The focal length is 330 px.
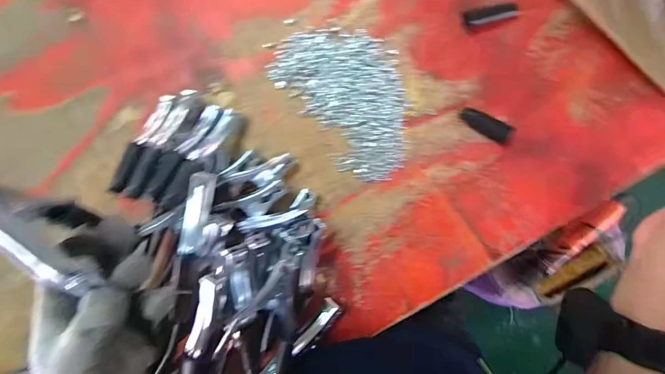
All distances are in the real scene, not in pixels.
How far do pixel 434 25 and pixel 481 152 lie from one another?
0.168 m

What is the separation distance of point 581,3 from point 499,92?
0.134 m

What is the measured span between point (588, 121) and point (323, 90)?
0.319m

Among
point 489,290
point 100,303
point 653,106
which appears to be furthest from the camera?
point 489,290

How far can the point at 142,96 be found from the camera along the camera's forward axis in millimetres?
437

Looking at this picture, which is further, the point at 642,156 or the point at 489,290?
the point at 489,290

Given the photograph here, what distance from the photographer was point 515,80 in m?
0.403

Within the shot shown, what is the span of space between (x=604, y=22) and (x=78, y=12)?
0.662 meters

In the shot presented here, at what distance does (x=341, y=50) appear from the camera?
409 mm

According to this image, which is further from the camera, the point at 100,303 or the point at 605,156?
the point at 605,156

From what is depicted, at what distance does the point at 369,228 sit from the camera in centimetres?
41.6

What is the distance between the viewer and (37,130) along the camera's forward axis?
0.478 meters

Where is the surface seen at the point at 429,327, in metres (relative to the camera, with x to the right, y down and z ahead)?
(0.140, 0.203, 0.473)

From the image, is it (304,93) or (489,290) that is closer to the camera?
(304,93)

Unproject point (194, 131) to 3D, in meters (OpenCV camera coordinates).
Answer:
(-0.169, -0.068, 0.392)

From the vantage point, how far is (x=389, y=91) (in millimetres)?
407

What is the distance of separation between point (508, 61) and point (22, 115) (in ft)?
2.205

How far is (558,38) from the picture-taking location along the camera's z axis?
395mm

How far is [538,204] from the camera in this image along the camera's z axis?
39.9 centimetres

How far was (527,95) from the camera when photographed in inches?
15.84

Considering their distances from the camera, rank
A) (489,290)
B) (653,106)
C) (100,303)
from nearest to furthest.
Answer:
1. (100,303)
2. (653,106)
3. (489,290)

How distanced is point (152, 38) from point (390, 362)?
0.561m

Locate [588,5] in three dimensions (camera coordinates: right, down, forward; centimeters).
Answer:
(30.0, -21.3, 38.9)
